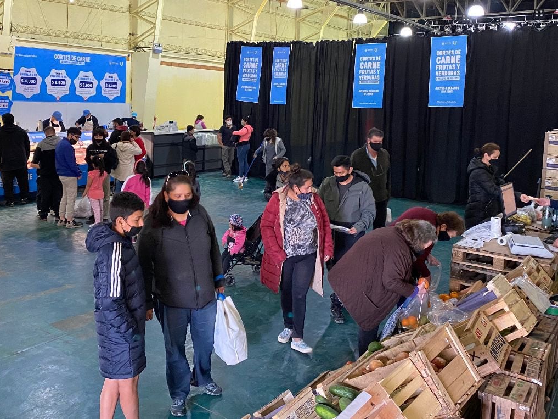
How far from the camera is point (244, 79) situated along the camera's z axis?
45.2 feet

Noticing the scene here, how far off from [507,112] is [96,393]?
8678mm

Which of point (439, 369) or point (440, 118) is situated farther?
point (440, 118)

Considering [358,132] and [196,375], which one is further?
[358,132]

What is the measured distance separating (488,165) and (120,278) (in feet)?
14.9

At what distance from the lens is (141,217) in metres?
2.95

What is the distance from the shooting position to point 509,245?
4809 millimetres

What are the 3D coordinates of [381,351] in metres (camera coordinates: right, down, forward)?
(0.56, 0.78, 3.12)

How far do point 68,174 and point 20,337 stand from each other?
386 centimetres

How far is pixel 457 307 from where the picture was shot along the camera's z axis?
3.81 metres

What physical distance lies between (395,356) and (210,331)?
1.18 metres

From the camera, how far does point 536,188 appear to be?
31.8ft

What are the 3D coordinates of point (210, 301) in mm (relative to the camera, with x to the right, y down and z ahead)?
(-419, 568, 3477)

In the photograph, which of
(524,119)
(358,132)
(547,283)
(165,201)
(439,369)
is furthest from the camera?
(358,132)

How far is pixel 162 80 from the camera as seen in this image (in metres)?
18.6

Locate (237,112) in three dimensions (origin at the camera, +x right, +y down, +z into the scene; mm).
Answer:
(-1043, -2414, 14117)

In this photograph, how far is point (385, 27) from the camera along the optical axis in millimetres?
25313

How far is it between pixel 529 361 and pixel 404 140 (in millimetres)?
8409

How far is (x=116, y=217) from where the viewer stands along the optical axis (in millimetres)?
2895

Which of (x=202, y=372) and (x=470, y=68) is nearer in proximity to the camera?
(x=202, y=372)

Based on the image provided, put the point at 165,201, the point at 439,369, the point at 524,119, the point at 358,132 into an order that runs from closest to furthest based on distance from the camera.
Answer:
the point at 439,369
the point at 165,201
the point at 524,119
the point at 358,132

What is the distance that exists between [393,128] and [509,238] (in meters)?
6.67

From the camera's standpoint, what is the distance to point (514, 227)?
17.5 ft
